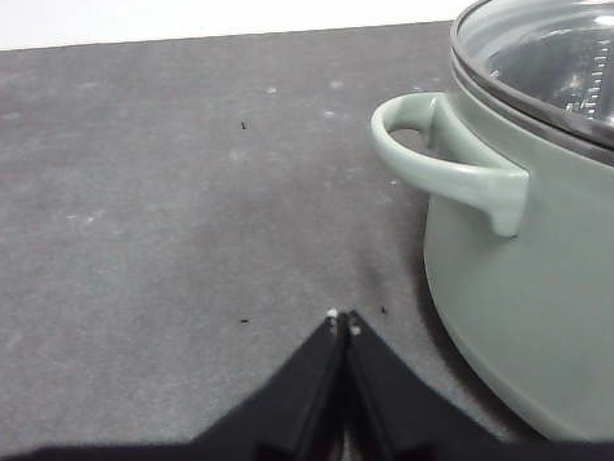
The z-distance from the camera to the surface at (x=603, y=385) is 18.6 centimeters.
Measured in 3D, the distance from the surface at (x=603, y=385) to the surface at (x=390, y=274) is 15.5 centimeters.
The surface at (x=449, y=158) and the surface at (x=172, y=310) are 17.5 centimeters apart.
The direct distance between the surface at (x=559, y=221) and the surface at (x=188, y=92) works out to 46.6 centimeters.
